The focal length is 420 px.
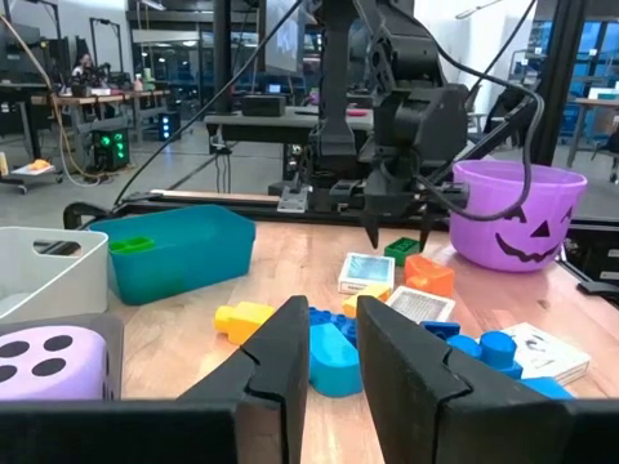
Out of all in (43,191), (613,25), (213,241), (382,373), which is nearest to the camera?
(382,373)

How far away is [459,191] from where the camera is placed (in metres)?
0.58

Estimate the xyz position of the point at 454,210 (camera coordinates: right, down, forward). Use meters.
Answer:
(0.176, -0.026, 0.515)

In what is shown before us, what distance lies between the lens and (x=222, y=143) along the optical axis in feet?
4.01

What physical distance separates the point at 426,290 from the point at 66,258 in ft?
1.36

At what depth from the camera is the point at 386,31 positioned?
482 millimetres

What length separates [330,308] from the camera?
48.0 cm

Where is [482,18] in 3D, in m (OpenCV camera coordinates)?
(1.638, -2.020, 4.018)

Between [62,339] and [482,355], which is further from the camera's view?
[482,355]

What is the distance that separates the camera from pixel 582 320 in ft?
1.59

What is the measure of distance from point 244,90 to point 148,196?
0.55 meters

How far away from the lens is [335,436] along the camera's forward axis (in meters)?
0.31

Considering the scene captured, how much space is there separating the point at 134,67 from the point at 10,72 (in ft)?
4.52

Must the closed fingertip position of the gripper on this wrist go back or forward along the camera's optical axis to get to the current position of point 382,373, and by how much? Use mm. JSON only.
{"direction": "back", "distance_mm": 25}

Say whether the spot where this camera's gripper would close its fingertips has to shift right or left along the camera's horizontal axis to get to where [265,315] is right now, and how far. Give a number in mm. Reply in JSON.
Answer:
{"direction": "left", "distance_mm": 48}

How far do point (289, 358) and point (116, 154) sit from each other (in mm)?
5356

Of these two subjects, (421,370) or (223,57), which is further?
(223,57)

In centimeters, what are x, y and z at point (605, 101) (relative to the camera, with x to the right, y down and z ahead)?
(244.3, -108.1, 354.0)

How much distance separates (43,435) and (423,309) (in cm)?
44.2

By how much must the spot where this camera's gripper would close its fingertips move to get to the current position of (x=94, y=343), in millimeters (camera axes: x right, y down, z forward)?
(-145, 52, 154)

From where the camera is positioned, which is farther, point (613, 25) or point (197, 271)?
point (613, 25)

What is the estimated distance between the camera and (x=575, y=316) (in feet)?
1.62

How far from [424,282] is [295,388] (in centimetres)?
44.9

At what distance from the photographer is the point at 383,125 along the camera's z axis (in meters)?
0.50

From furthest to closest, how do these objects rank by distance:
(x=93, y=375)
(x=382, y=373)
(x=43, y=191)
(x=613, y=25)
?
(x=613, y=25) → (x=43, y=191) → (x=93, y=375) → (x=382, y=373)

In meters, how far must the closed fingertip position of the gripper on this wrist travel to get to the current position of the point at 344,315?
0.33

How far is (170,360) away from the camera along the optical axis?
0.38 m
